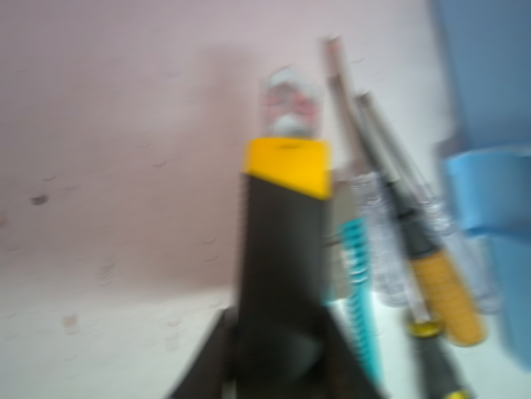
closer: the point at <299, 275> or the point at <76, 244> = The point at <299, 275>
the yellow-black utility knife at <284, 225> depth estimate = 76 millimeters
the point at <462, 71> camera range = 120 millimeters
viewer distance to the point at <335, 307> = 133 millimeters
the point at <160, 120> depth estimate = 122 millimeters
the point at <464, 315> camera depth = 121 millimeters
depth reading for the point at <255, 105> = 125 millimeters
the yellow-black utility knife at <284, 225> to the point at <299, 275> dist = 17 millimeters
